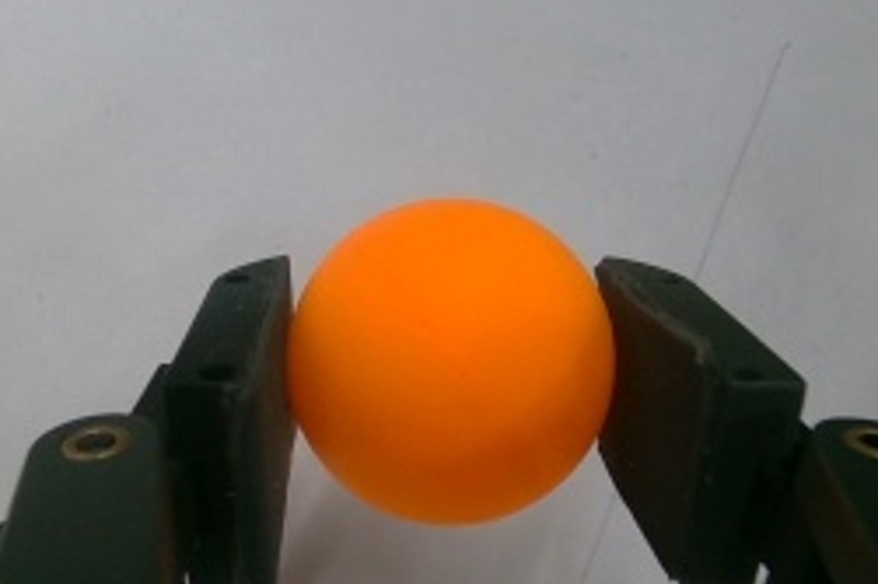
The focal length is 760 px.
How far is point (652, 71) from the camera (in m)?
0.229
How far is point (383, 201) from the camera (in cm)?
17.7
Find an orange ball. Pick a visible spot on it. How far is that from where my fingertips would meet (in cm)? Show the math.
Where the fingertips would meet: at (428, 355), depth ≈ 10.8 cm
Orange ball: at (452, 354), depth ≈ 7.8 cm
Ahead = object depth - fingertip depth = 7.8 - 10.8 = -3.0 cm
Right of the fingertips ≈ 0.1 cm
Down from the fingertips ≈ 0.1 cm
Distance = sqrt(ahead^2 + right^2 + down^2) = sqrt((-3.0)^2 + 0.1^2 + 0.1^2) = 3.0 cm
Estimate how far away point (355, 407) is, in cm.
8.6
